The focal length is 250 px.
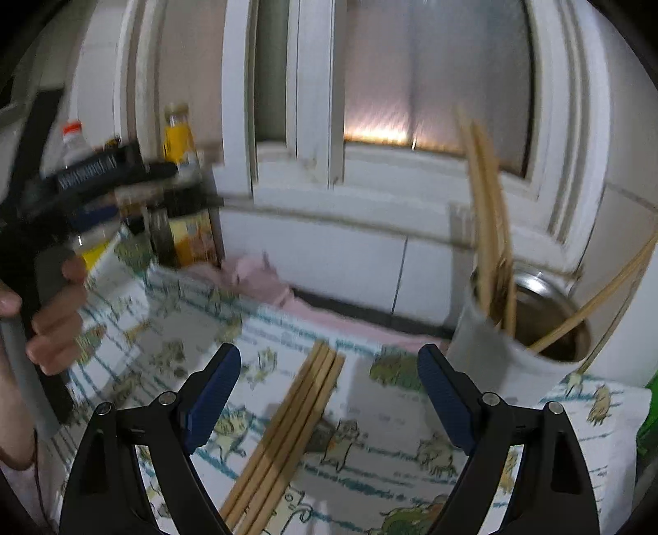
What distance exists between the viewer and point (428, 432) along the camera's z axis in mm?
160

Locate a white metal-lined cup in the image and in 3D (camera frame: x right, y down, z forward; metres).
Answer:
[494, 354], at (0.078, 0.036, 0.098)

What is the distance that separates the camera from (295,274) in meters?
0.314

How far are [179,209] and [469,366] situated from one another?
332 mm

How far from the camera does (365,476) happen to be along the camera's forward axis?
0.133 meters

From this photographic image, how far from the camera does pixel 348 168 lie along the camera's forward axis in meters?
0.295

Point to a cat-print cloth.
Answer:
(371, 445)

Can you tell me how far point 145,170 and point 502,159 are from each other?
0.358 meters

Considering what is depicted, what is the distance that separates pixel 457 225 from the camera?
22.5 centimetres

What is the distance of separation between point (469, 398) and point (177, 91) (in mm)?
539

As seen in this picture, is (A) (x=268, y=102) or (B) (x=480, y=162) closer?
(B) (x=480, y=162)

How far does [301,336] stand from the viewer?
245 mm

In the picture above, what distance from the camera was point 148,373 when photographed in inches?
7.48

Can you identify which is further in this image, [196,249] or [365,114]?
[196,249]

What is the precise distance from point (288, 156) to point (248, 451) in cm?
29.8

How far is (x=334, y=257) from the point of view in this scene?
28.1 centimetres

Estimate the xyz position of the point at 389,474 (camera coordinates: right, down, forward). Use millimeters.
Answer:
(41, 137, 134)

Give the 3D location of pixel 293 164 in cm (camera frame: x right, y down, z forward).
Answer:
(-4.4, -13.3, 27.3)

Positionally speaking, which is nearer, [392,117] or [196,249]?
[392,117]
